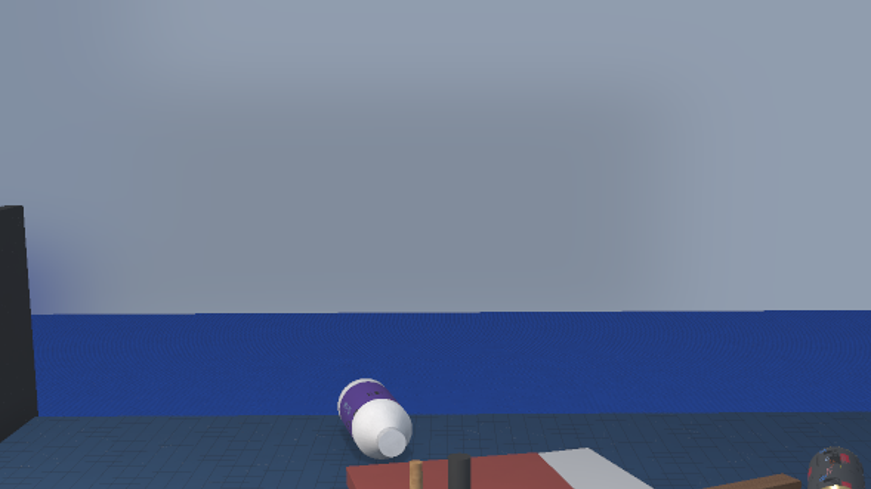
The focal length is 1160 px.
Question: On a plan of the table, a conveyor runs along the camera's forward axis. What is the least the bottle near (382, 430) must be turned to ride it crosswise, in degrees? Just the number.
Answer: 76

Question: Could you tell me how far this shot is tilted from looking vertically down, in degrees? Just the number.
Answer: 83

